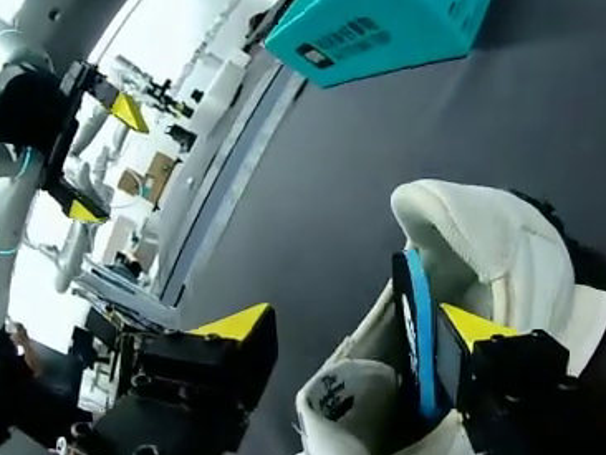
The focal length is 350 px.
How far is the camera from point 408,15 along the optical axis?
11.17 inches

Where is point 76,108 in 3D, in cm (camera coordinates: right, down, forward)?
(-22.7, -10.4, 27.5)

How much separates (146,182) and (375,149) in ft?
13.99

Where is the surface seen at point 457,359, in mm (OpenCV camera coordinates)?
(39, 36, 81)

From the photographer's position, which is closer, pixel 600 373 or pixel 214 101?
pixel 600 373

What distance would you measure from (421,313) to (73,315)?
5776 millimetres

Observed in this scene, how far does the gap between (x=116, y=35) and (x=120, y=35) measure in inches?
1.98

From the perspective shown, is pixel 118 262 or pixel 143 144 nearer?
pixel 118 262

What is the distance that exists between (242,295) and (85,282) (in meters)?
1.60

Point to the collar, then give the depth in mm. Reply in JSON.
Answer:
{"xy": [484, 219], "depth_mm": 101}

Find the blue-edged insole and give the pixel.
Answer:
(418,335)

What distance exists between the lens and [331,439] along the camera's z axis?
103 millimetres

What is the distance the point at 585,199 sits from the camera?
0.15 m

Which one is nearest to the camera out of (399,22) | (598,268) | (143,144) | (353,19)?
(598,268)

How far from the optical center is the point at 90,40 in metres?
3.48

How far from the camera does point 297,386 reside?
320 mm

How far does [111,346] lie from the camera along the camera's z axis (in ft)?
6.15

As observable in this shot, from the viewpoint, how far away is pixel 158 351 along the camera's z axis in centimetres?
8.4

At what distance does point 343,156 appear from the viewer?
0.43 meters
